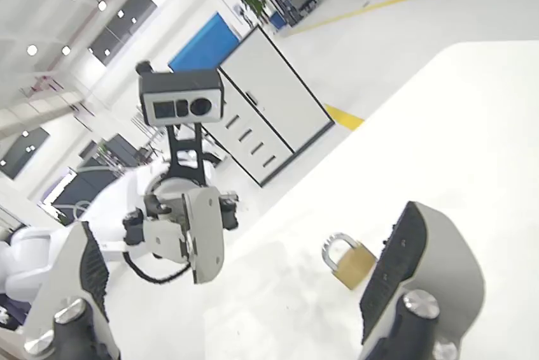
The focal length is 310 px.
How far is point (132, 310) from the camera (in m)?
2.88
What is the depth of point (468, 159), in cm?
30.8
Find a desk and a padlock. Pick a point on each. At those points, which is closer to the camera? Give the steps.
Desk: pixel (516, 136), depth ≈ 28.2 cm
Padlock: pixel (348, 264), depth ≈ 31.4 cm
Compare the depths: 28.2 < 31.4
Answer: desk
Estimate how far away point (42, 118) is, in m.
5.33
